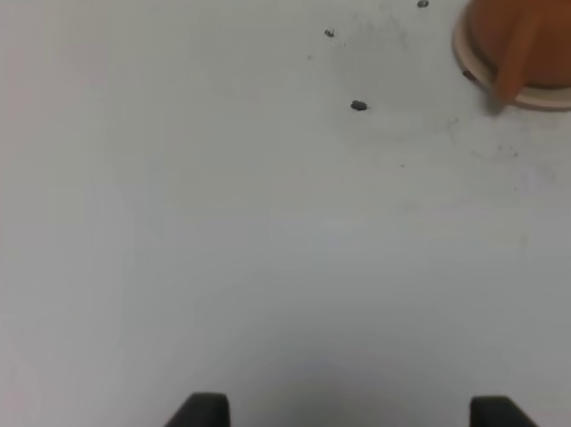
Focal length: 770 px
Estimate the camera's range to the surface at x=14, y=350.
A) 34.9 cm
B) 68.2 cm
A
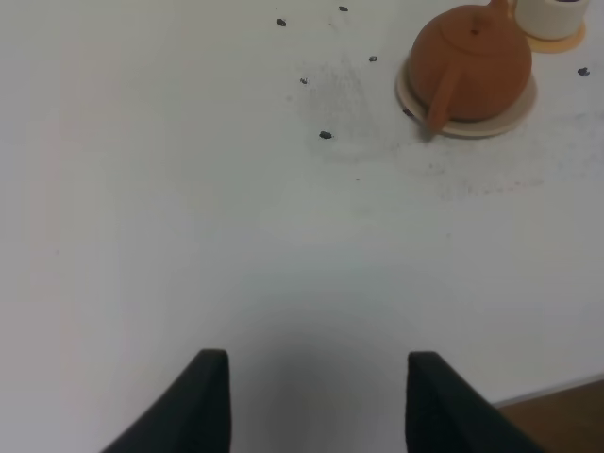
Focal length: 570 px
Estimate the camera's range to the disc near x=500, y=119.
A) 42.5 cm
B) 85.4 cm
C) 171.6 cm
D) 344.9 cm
A
